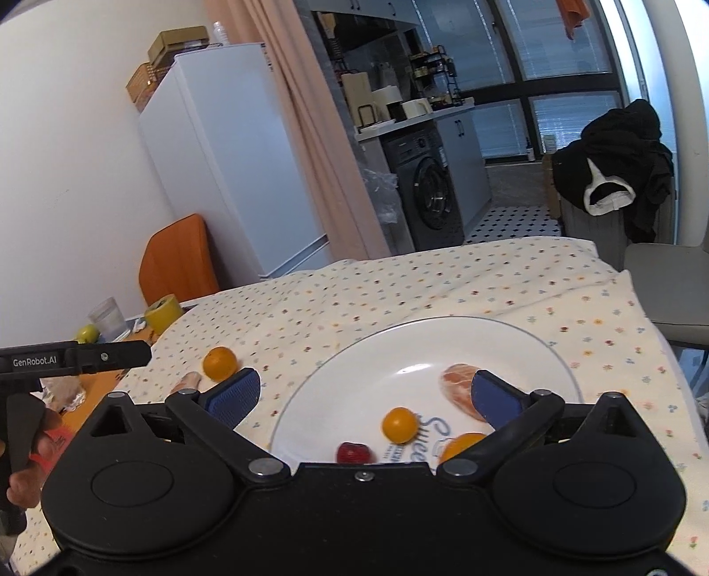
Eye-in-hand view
So how far away from us is the spot at pixel (332, 211) in this picture?
127.7 cm.
From this vantage point, how far off is the spot at pixel (644, 258)?
72.1 cm.
Can you tell how far the spot at pixel (272, 249) is from the camera?
113.2 cm.
Distance from camera to the spot at pixel (537, 409): does it exceed 3 cm? Answer yes or no.
Yes.
Can you tell me which is farther away, the spot at pixel (640, 371) or the spot at pixel (582, 297)?
The spot at pixel (582, 297).
